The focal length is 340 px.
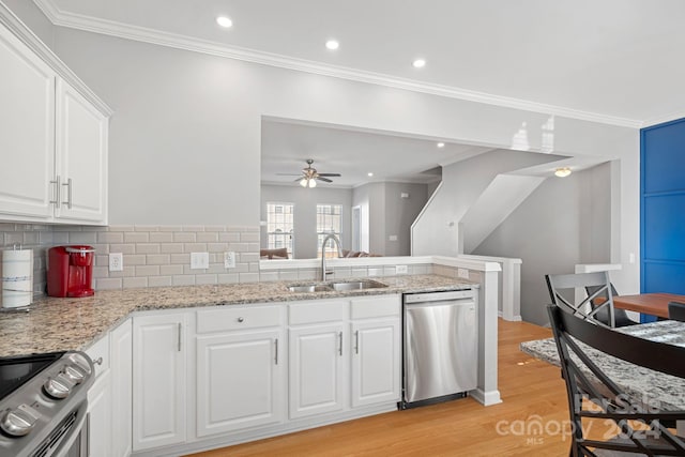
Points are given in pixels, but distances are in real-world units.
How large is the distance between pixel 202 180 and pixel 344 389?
182 cm

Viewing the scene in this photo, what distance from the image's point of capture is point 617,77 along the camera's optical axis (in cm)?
296

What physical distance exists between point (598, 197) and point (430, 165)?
2.91m

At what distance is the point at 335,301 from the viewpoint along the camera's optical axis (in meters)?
2.31

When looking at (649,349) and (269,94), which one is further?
(269,94)

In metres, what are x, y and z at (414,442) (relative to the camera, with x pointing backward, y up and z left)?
(-2.18, -1.39, -0.47)

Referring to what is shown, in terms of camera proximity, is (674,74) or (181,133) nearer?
(181,133)

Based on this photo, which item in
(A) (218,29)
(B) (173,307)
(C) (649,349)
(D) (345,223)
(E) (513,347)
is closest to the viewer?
(C) (649,349)

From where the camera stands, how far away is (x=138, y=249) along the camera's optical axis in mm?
2340

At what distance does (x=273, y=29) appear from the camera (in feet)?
7.56

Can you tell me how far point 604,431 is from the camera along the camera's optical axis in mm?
2277

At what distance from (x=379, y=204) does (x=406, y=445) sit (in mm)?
7022

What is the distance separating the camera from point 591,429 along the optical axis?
231 cm

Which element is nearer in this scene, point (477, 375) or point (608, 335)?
point (608, 335)

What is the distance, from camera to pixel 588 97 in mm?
3383

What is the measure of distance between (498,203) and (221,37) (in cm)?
499

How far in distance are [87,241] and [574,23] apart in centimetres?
352

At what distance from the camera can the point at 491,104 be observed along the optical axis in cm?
335

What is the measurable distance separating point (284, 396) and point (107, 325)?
1161 millimetres

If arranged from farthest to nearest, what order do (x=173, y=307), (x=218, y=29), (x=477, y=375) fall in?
(x=477, y=375)
(x=218, y=29)
(x=173, y=307)

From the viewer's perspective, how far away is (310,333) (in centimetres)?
224

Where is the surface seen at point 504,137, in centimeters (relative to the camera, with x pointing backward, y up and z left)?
(-341, 92, -164)

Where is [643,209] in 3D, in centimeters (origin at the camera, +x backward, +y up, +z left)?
(-401, 23, -360)
